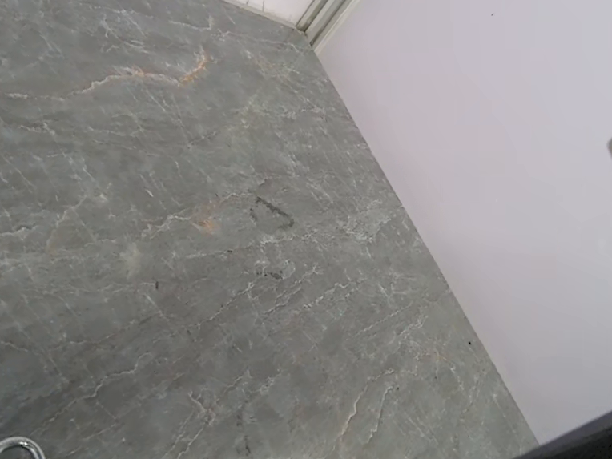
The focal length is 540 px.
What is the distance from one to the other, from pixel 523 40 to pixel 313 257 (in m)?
0.351

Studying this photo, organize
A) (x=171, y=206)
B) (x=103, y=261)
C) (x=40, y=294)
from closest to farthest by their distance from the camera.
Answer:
(x=40, y=294) < (x=103, y=261) < (x=171, y=206)

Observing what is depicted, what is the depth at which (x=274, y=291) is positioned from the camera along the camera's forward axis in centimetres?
42.3

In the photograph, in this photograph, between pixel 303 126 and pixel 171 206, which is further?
pixel 303 126

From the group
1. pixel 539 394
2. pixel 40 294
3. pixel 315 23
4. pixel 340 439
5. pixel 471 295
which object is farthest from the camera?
pixel 315 23

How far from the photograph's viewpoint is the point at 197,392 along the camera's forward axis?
32.6 centimetres

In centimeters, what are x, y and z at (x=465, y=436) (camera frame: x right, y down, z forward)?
(14.3, 17.6, 47.5)

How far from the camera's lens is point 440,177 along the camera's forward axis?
0.658 metres

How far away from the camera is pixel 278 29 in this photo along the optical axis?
0.708 metres

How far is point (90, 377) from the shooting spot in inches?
11.46

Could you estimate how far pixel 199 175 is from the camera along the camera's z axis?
17.56 inches

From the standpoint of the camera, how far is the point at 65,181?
1.169ft

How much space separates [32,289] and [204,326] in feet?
0.354

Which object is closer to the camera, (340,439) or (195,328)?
(195,328)

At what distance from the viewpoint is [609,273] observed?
0.549 m

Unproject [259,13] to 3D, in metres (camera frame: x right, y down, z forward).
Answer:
(-0.059, -0.261, 0.725)

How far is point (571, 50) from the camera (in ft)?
1.924

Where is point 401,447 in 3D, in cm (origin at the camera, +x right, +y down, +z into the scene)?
(7.5, 16.0, 41.3)

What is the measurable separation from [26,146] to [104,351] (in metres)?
0.140

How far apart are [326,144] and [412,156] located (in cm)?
12.9

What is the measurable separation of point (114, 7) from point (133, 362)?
33.1cm

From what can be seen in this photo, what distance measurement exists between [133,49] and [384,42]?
14.01 inches

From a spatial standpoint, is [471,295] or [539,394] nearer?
[539,394]
